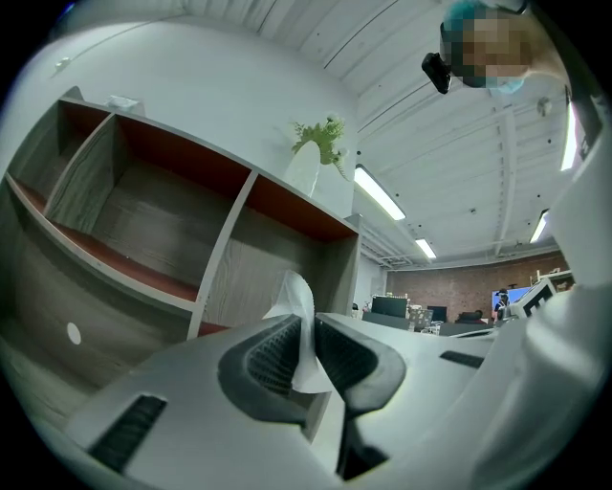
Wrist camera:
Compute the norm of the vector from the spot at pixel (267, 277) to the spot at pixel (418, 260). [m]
About 5.121 m

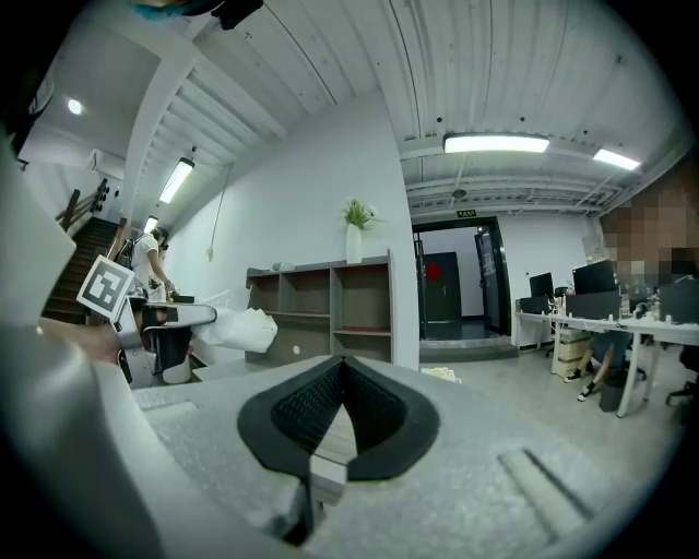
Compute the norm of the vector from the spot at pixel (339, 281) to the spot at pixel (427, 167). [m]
About 2.146 m

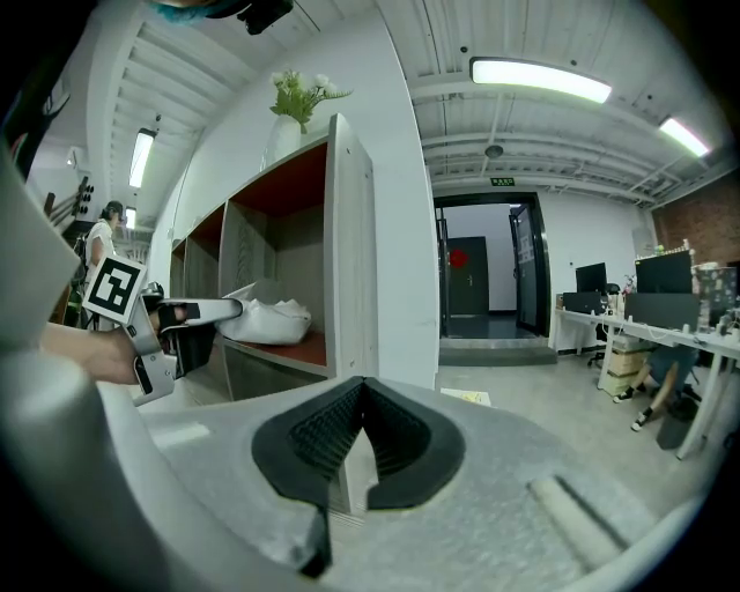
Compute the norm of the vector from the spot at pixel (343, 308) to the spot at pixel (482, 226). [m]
About 3.827 m

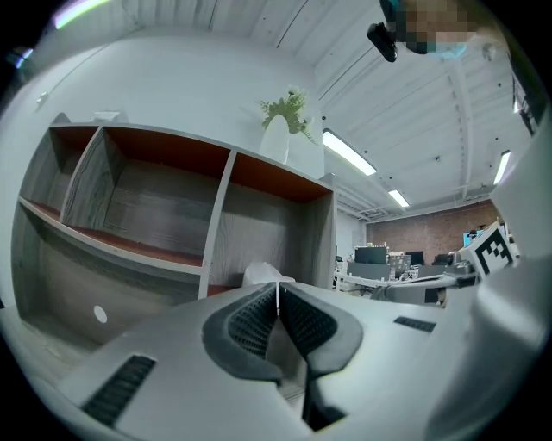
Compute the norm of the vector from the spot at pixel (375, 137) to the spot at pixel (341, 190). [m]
About 1.715 m

